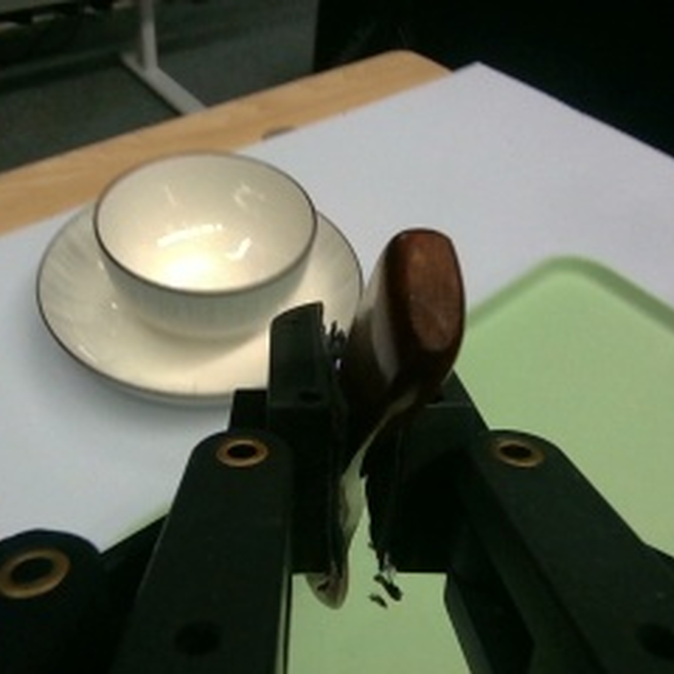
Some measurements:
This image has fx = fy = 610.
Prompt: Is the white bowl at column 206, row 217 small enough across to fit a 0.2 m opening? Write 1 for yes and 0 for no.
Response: 1

